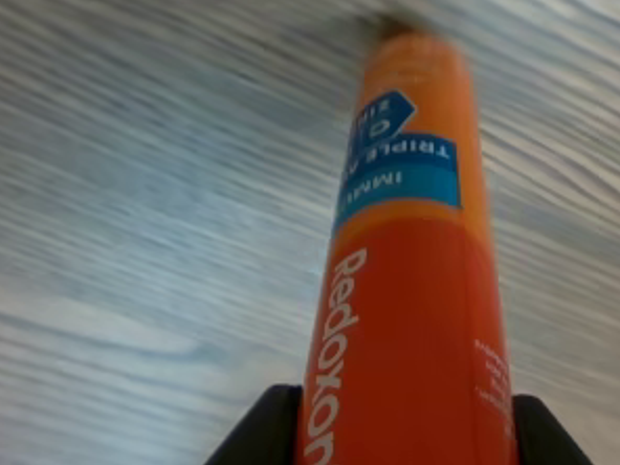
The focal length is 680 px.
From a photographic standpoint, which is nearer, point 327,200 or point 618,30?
point 618,30

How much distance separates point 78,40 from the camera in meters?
0.178

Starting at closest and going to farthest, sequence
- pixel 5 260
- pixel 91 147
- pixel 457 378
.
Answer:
pixel 457 378, pixel 91 147, pixel 5 260

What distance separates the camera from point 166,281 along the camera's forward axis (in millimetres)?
218

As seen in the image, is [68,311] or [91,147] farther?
[68,311]

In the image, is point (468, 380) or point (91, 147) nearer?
point (468, 380)

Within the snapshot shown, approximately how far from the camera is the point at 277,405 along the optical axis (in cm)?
8.9

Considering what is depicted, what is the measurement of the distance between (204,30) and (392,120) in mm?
71

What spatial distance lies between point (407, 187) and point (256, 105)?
0.278 feet

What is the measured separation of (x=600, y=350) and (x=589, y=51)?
10.9cm

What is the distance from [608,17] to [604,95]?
0.072 feet

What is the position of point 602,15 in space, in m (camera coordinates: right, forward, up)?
(0.076, 0.166, 0.056)

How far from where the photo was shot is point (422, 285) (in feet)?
0.308

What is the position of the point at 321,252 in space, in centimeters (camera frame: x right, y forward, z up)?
(0.4, 21.0, -0.6)

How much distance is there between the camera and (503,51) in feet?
0.566

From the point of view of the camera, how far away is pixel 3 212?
0.681 feet

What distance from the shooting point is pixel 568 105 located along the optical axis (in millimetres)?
180

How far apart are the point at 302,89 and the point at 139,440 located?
147 millimetres

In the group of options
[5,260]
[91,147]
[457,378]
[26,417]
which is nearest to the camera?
[457,378]

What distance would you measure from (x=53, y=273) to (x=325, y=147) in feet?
0.305

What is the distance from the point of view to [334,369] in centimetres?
8.9

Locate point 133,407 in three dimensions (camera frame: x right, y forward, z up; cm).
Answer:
(-5.9, 24.8, -5.9)

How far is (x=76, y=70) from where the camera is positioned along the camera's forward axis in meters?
0.183
